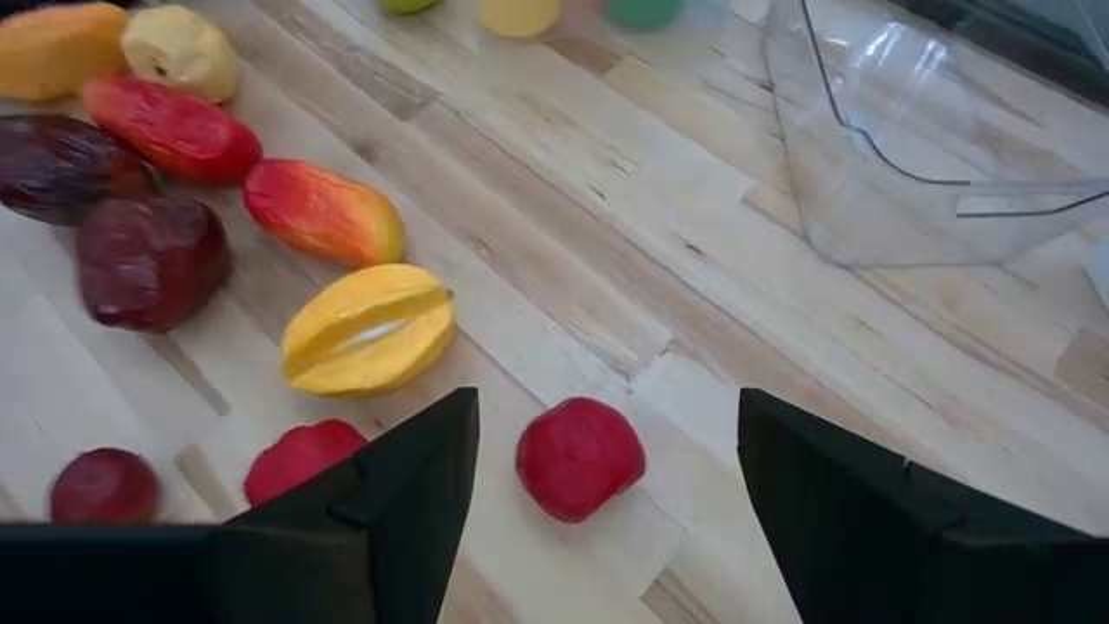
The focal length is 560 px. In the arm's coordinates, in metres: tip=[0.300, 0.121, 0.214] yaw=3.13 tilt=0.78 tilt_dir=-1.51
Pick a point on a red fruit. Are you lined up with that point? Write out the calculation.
Red fruit: pixel (581, 455)
Spot straight below the gripper: (601, 503)
Error right in the image ≈ -0.009 m
Error up in the image ≈ 0.022 m
Image right, in the arm's axes = (cos(yaw), sin(yaw)) = (cos(3.13), sin(3.13)) = (-1.000, 0.012)
Image up, in the arm's axes = (-sin(yaw), cos(yaw)) = (-0.012, -1.000)
Move = error right × image right + error up × image up = -0.009 × (-1.000, 0.012) + 0.022 × (-0.012, -1.000) = (0.009, -0.022) m
Target = tip + move = (0.300, 0.121) + (0.009, -0.022) = (0.309, 0.099) m
Length of the move = √(0.009² + (-0.022)²) = 0.024 m
Lined up (within 0.02 m)? 0.024 ≥ 0.02, so no
